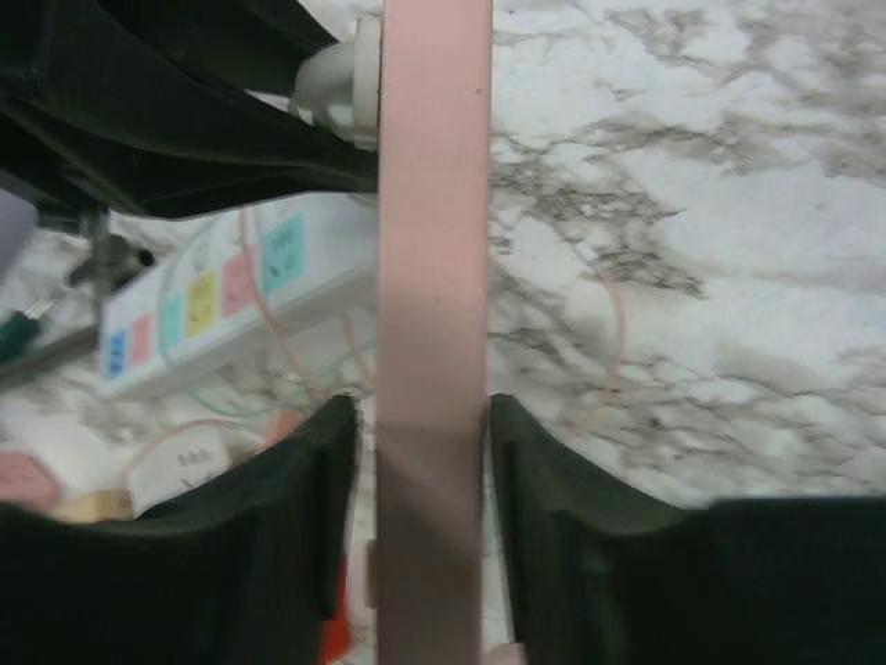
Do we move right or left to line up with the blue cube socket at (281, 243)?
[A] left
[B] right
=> A
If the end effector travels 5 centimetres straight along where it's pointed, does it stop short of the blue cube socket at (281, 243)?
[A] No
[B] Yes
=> B
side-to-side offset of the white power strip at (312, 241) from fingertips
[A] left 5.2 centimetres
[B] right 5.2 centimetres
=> A
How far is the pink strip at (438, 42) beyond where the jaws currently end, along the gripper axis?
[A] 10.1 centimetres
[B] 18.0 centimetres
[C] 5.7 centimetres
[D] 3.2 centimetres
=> C
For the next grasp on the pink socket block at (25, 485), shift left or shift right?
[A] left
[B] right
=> A
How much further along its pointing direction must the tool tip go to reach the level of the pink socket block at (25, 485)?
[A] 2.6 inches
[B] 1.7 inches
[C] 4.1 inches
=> C
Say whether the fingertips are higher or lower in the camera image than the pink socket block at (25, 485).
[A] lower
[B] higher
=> B
